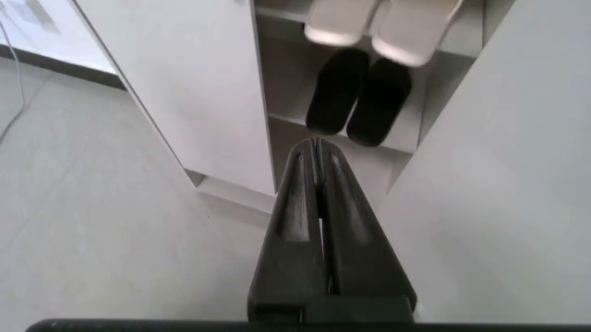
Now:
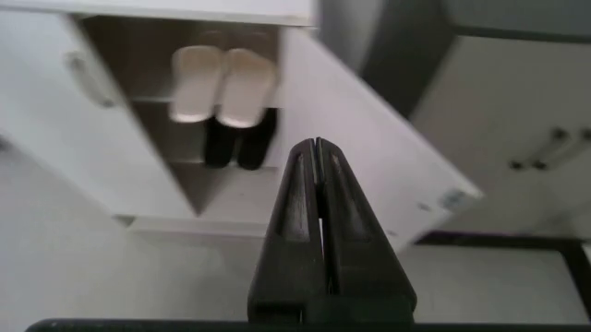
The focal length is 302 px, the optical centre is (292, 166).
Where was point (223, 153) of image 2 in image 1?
[335, 114]
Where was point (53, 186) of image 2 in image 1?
[140, 131]
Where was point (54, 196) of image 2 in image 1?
[140, 141]
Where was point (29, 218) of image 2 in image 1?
[114, 157]
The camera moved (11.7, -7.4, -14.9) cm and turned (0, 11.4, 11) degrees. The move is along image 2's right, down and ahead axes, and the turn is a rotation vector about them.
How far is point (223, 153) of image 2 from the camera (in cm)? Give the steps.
In image 1: (335, 114)
Lens distortion: small
With the camera's turn undone = (335, 114) rotated by (0, -11.4, -11) degrees = (264, 113)
Parallax in x = 264 - 223 = 41 px
Pixels from centre = 264 - 292 = -28 px
Depth = (focal length × move right - pixels from centre × move ahead) / parallax = (302 × 11.7 - (-28) × (-14.9)) / 41 = (3533.4 - 417.2) / 41 = 3116.2 / 41 = 76.0 cm
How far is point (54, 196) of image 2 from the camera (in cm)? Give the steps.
In image 1: (140, 141)
Lens distortion: small
With the camera's turn undone = (140, 141) rotated by (0, -11.4, -11) degrees = (53, 177)
Parallax in y = 177 - 196 = -19 px
Pixels from centre = 177 - 166 = 11 px
Depth = (focal length × move down - pixels from centre × move ahead) / parallax = (302 × (-7.4) - 11 × (-14.9)) / (-19) = (-2234.8 - (-163.9)) / (-19) = -2070.9 / (-19) = 109.0 cm
